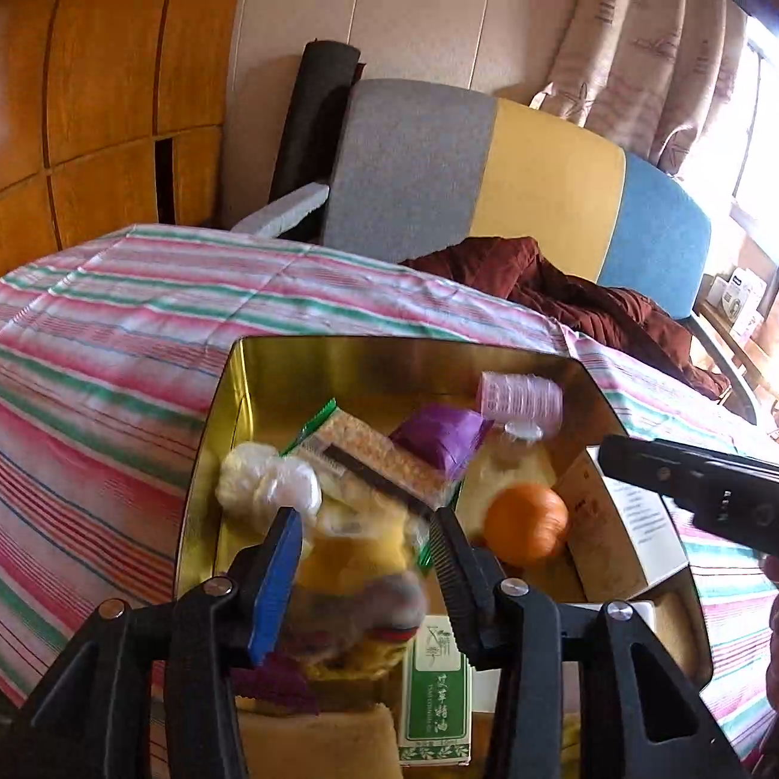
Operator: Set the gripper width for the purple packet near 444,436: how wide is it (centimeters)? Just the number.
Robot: 4.6
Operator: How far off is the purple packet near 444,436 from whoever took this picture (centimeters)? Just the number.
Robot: 21.5
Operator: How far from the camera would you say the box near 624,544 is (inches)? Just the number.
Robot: 6.2
